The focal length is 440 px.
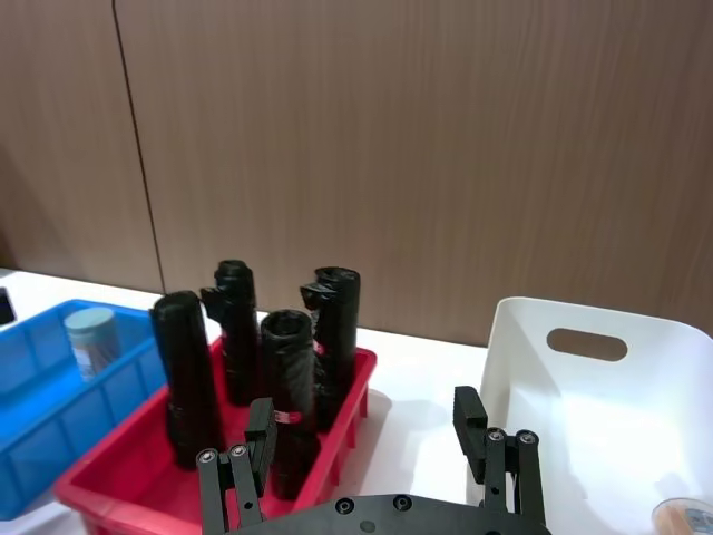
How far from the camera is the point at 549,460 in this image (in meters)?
0.424

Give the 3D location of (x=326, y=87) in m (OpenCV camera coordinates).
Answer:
(-0.034, -0.225, 0.545)

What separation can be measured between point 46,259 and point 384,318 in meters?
0.641

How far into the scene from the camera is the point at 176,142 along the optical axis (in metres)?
0.637

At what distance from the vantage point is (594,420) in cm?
46.8

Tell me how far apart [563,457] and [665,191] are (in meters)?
0.307

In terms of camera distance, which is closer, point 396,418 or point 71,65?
point 396,418

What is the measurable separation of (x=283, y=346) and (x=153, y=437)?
0.172m

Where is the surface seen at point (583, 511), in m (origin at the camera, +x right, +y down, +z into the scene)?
(0.196, 0.208, 0.373)

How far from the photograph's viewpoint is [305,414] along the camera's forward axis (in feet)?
1.126

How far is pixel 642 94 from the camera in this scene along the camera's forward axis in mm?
451

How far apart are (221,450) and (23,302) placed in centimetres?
53.5

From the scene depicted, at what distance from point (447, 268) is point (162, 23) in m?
0.499

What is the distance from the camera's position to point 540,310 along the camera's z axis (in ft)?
1.564

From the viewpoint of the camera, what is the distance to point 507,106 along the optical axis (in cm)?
49.4

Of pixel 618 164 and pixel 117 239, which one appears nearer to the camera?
pixel 618 164

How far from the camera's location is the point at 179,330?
0.353 metres

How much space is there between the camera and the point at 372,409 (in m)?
0.491

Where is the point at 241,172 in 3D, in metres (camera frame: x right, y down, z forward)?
(-0.161, -0.136, 0.623)

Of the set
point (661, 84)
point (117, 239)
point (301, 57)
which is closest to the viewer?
point (661, 84)

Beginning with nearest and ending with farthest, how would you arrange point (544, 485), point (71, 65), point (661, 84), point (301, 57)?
point (544, 485), point (661, 84), point (301, 57), point (71, 65)

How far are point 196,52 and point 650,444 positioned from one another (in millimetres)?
700

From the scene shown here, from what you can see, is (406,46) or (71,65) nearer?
(406,46)
